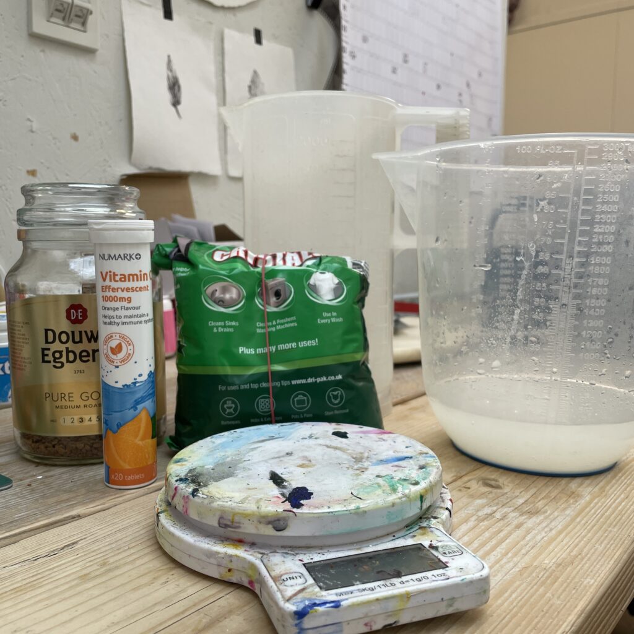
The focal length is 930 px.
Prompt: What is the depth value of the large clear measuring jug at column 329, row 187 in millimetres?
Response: 639 mm.

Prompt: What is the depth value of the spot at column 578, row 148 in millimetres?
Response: 512 mm.

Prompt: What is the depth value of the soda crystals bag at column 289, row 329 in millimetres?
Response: 574 mm.

